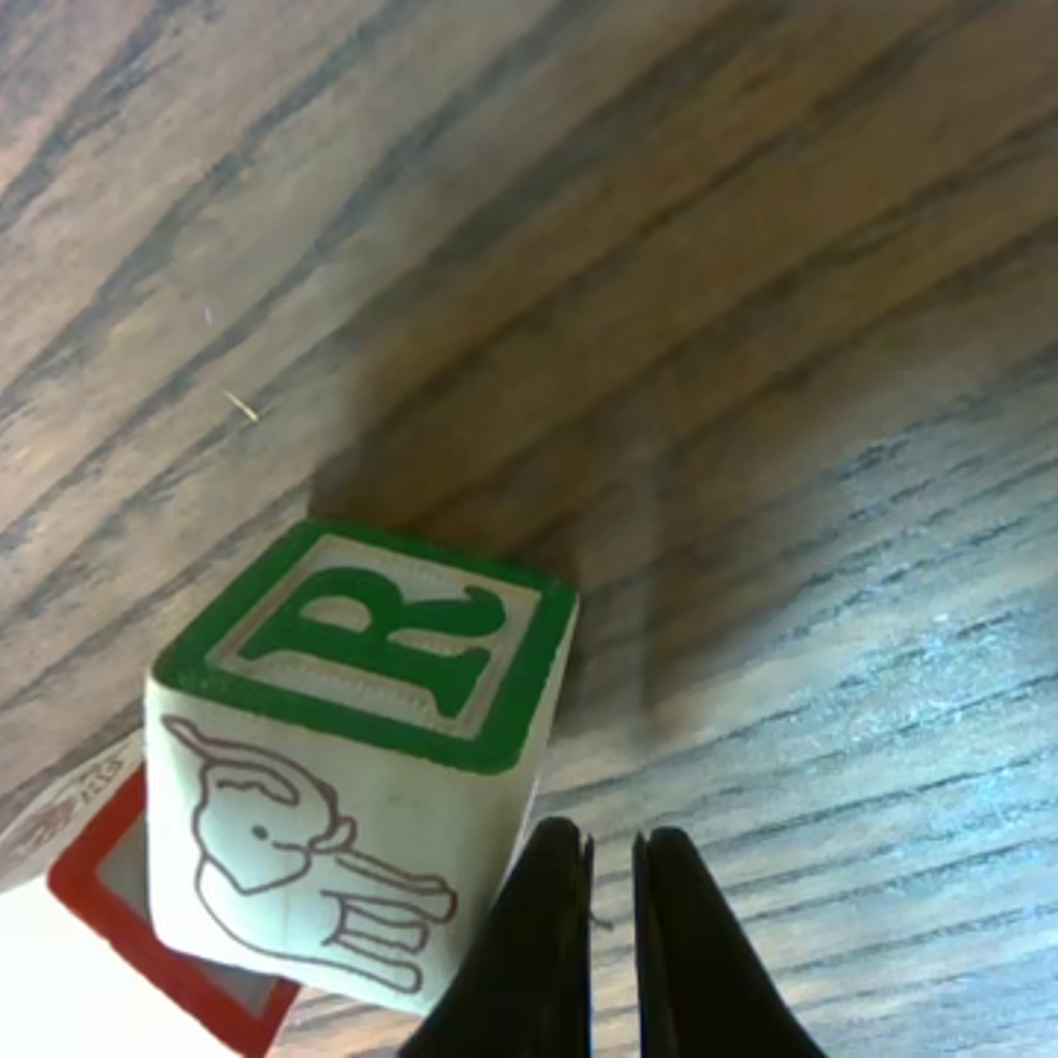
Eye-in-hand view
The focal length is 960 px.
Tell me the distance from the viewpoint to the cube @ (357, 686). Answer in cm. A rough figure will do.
8

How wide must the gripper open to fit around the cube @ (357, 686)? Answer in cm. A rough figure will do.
3

